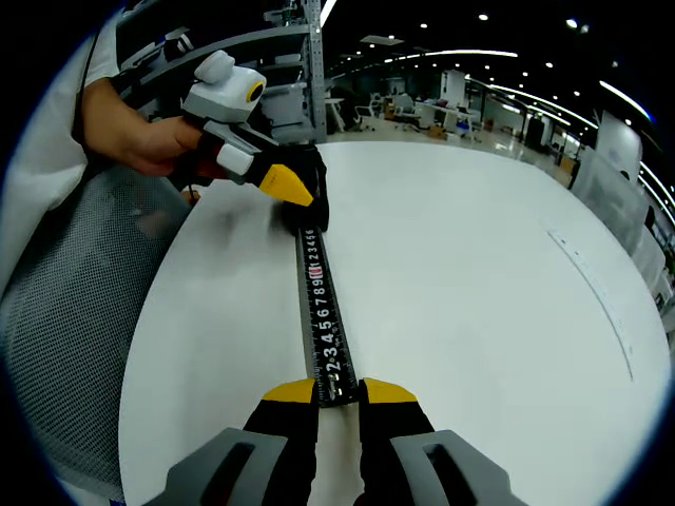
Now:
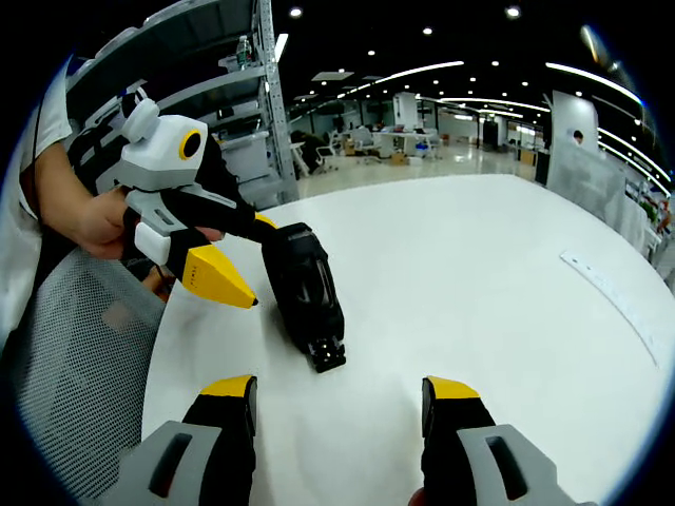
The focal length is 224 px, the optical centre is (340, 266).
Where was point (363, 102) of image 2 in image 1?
[410, 71]
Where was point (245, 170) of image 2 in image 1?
[279, 115]
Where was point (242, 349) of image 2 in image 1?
[244, 246]
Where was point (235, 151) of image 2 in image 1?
[272, 97]
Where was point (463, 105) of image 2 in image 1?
[512, 97]
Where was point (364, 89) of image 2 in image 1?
[413, 58]
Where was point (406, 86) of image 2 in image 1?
[456, 65]
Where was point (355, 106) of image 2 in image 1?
[402, 74]
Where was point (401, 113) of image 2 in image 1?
[447, 89]
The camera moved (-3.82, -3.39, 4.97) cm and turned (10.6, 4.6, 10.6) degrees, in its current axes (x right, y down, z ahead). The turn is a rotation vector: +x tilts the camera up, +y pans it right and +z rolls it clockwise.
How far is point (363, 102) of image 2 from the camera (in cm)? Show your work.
In image 1: (410, 71)
Lens distortion: too large to triangulate
Depth by eye: about 475.4 cm
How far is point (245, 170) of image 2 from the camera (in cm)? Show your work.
In image 1: (279, 115)
Lens distortion: too large to triangulate
Depth by eye: about 104.2 cm
